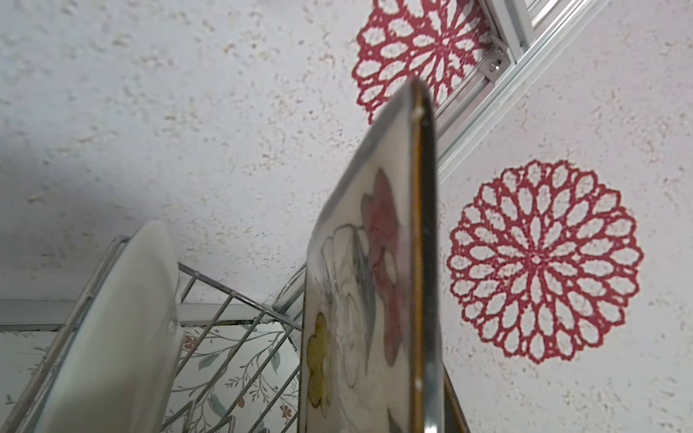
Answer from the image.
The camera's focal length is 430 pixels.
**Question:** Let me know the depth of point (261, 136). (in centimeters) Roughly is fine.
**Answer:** 40 centimeters.

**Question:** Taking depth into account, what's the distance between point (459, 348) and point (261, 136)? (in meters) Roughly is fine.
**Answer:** 0.30 meters.

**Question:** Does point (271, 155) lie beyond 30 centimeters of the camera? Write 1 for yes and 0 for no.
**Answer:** 1

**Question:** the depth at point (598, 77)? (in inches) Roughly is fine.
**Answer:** 17 inches.

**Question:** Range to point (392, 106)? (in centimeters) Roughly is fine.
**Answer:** 10 centimeters.

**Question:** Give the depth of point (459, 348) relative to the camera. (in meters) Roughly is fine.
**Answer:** 0.47 meters.

